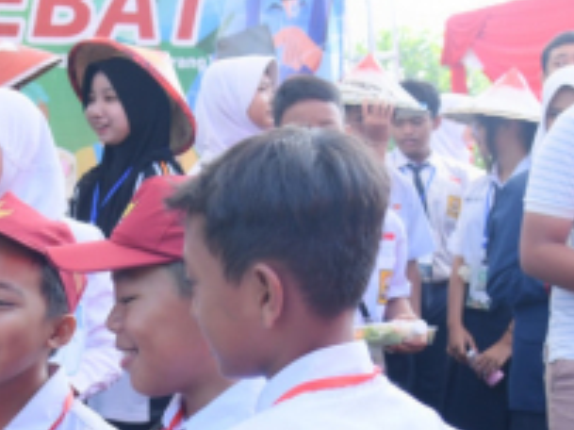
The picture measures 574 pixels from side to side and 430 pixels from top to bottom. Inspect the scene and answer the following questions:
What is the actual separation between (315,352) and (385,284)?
3.15 m

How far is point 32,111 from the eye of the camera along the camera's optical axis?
3.41 m

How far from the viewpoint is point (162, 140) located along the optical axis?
3959 millimetres

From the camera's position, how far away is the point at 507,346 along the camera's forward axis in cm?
527

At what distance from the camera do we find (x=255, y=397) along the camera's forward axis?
74.8 inches

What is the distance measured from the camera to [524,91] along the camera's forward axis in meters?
6.63

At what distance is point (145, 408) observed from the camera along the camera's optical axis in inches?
136

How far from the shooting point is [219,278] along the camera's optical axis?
1.57 metres

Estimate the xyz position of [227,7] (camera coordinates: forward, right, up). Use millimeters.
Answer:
(6259, -352, 1158)

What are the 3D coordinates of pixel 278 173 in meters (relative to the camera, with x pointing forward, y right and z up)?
(1.55, -0.02, 0.06)

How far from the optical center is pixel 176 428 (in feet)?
6.63

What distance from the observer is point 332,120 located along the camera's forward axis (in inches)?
157

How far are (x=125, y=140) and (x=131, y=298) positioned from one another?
1.96 metres

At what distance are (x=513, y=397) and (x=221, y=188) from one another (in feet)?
10.3

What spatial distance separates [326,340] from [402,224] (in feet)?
11.6

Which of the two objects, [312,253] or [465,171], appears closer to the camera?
[312,253]

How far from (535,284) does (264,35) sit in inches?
99.6

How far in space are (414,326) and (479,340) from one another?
76.1 inches

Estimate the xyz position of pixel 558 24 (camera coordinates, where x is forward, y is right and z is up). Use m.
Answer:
(11.21, 2.44, 1.76)
